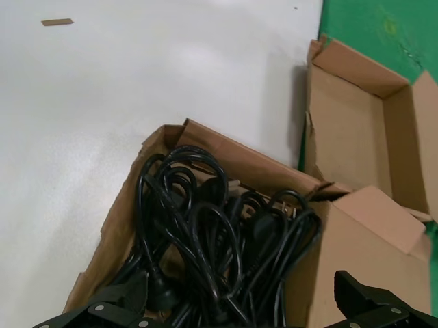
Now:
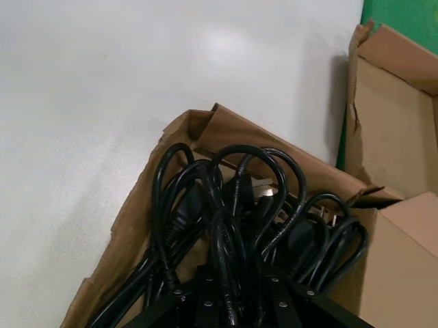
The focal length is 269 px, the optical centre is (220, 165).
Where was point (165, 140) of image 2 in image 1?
[144, 152]
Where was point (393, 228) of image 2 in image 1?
[345, 217]
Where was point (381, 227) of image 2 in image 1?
[334, 217]
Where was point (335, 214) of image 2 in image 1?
[295, 208]
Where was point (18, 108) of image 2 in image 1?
[9, 128]
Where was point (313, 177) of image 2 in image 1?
[275, 177]
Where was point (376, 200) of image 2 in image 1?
[329, 194]
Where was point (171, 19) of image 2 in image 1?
[145, 39]
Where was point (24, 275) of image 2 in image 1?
[25, 275]
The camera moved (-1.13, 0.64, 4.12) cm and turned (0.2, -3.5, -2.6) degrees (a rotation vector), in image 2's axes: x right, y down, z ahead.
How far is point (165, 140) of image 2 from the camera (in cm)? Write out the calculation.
Match in image 1: (144, 152)
Lens distortion: small
Without the rotation = (144, 152) rotated by (-0.2, 3.5, 2.6) degrees = (162, 150)
Parallax in y = 150 − 140 = 10 px
Pixels from centre = 150 − 165 = -15 px
Depth = (focal length × move down − pixels from centre × move ahead) ÷ parallax = (269 × 0.64 − (-15) × 4.12) ÷ 10 = (172.16 − (-61.8)) ÷ 10 = 233.96 ÷ 10 = 23.4 cm
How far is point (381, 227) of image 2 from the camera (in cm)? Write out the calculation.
Match in image 1: (334, 217)
Lens distortion: small
Without the rotation = (334, 217) rotated by (-0.2, 3.5, 2.6) degrees = (351, 225)
Parallax in x = 351 − 381 = -30 px
Pixels from centre = 351 − 220 = 131 px
Depth = (focal length × move right − pixels from centre × move ahead) ÷ parallax = (269 × (-1.13) − 131 × 4.12) ÷ (-30) = (-303.97 − 539.72) ÷ (-30) = -843.69 ÷ (-30) = 28.1 cm
